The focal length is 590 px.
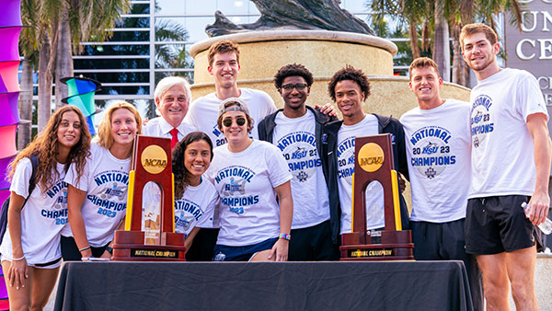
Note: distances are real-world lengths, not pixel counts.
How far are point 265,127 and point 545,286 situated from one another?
4026mm

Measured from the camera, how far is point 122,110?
4.15m

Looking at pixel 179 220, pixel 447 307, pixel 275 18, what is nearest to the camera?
pixel 447 307

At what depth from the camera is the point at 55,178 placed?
4.12 m

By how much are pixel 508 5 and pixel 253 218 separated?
1702 cm

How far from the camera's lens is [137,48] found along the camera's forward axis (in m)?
29.5

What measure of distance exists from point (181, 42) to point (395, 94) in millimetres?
21576

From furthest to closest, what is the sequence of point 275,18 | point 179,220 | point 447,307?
1. point 275,18
2. point 179,220
3. point 447,307

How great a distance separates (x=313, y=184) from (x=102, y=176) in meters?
1.52

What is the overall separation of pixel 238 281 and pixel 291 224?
4.54 feet

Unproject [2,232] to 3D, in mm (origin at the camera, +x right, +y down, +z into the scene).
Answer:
(-1970, 553, 4277)

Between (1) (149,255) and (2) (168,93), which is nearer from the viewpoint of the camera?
(1) (149,255)

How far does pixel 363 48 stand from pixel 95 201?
607 centimetres

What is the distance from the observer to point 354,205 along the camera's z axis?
307 centimetres

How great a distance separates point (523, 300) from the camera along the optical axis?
12.7 ft

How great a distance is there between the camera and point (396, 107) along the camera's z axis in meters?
8.30

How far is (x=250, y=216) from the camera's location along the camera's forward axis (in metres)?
3.90

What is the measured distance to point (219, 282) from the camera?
105 inches

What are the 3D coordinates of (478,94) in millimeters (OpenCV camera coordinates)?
(1447, -436, 4238)

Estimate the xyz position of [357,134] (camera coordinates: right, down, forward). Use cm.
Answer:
(59, -15, 432)

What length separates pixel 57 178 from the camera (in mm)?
4125

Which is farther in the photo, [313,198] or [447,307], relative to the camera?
[313,198]
